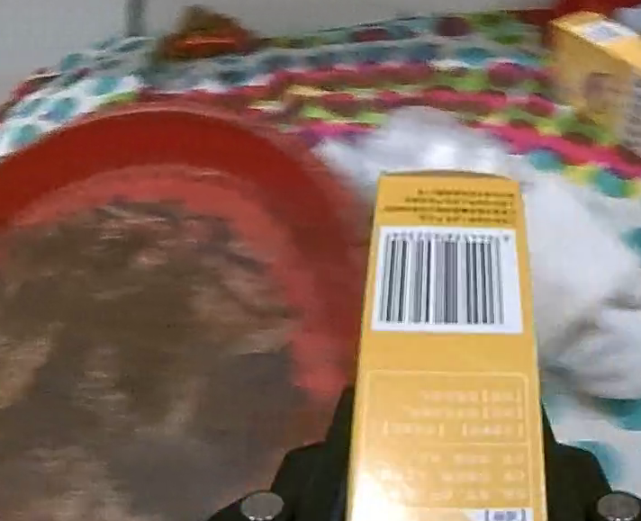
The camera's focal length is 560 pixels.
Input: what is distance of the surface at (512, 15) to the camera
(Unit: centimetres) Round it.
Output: It's about 37 centimetres away.
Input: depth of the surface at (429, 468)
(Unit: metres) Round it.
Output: Estimated at 0.08 metres.
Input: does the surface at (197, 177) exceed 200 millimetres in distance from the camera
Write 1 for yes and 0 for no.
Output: 1
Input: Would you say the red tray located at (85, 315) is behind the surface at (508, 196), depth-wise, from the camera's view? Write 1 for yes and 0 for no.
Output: 1
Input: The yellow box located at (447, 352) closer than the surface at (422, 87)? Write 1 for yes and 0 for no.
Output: 1
